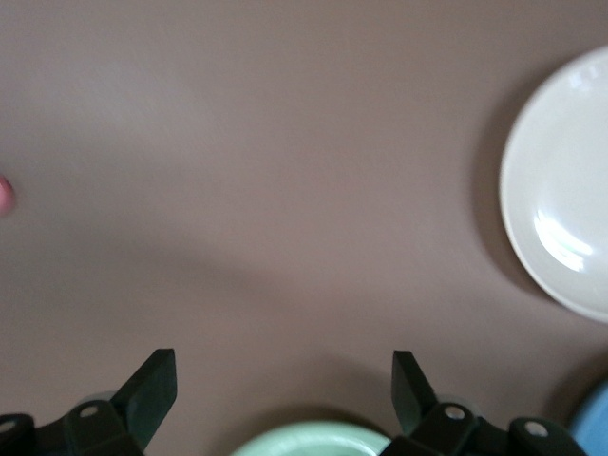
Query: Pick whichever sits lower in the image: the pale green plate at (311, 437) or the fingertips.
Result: The pale green plate at (311, 437)
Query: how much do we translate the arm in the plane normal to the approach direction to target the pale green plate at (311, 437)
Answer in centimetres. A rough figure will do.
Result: Right by 1 cm and down by 11 cm
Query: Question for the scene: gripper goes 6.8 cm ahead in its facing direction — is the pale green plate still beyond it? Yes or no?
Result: Yes
